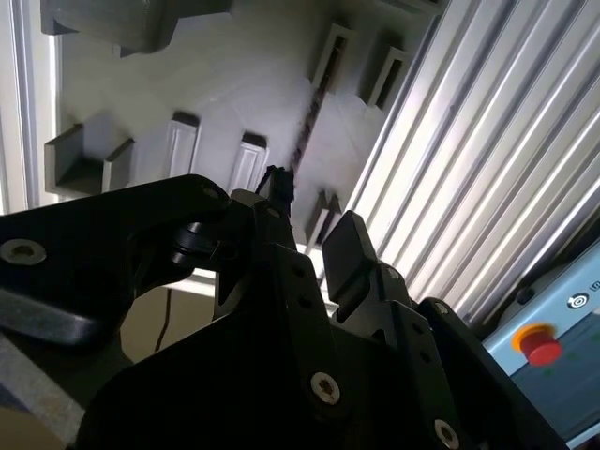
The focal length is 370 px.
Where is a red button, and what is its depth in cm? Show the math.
Position in the image: (540, 347)
Opposite edges: (533, 332), (549, 364)
Size in pixels = sqrt((549 - 533)^2 + (364 - 332)^2) = 36 px
Real size: about 2.9 cm
Distance from the camera = focal length * real size / size in pixels = 370 * 2.9 / 36 = 29.8 cm
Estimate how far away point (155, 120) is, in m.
0.24
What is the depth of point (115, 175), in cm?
23.7
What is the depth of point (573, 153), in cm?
27.7
